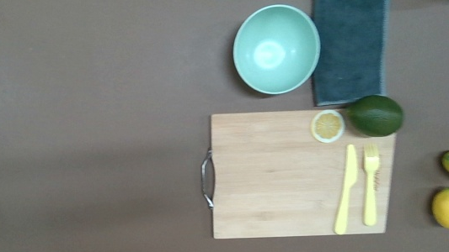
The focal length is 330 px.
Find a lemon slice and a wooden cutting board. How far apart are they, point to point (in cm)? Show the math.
Lemon slice: pixel (327, 123), depth ≈ 57.4 cm
Wooden cutting board: pixel (278, 178), depth ≈ 60.0 cm
Gap in the image plane ≈ 12.5 cm
Depth gap = 60.0 - 57.4 = 2.6 cm
Distance = √(gap in the image plane² + depth gap²) = √(12.5² + 2.6²) = 12.8 cm
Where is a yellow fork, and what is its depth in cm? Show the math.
Position in the image: (371, 161)
Edge pixels: (371, 225), (372, 144)
Size in pixels = √((372 - 371)² + (225 - 144)²) = 81 px
True size ≈ 15.6 cm
Depth = focal length × true size / size in pixels = 330 × 15.6 / 81 = 63.6 cm
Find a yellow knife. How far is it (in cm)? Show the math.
Position in the image: (351, 161)
Edge pixels: (340, 233), (354, 147)
Size in pixels = √((354 - 340)² + (233 - 147)²) = 87 px
True size ≈ 16.6 cm
Depth = focal length × true size / size in pixels = 330 × 16.6 / 87 = 63.0 cm
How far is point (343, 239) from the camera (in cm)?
63.2
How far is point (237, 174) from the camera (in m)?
0.599
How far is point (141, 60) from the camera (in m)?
0.561
